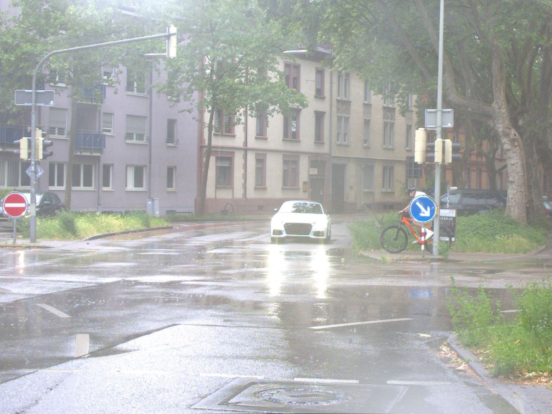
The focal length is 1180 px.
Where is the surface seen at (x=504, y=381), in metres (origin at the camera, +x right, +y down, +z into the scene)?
(1.79, 1.36, 9.28)

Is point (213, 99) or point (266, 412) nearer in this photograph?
point (266, 412)

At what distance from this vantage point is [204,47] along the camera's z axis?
212ft

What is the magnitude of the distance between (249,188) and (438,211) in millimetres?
49476

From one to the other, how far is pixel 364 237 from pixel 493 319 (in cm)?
2222

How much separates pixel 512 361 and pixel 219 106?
60.8m

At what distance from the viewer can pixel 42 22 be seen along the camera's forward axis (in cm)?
5233

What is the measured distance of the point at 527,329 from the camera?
11.3 m

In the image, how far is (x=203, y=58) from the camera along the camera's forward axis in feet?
209

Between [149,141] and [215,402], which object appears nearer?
[215,402]

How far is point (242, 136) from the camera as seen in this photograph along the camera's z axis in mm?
75927

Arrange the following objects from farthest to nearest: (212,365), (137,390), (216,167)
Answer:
(216,167), (212,365), (137,390)

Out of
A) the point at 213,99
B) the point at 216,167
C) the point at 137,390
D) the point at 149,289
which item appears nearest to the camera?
the point at 137,390

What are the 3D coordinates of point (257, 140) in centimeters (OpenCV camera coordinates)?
(-124, -433, 7755)

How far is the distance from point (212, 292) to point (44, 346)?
1508cm

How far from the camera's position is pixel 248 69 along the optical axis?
63.9m

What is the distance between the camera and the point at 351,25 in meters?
49.6

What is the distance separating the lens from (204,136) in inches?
2862

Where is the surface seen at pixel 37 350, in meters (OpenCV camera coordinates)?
(-6.03, 3.59, 29.87)

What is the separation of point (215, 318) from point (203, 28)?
53.4 m

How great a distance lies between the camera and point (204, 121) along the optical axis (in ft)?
239

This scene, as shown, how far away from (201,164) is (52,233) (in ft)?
122

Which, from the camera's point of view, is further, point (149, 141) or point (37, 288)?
point (149, 141)
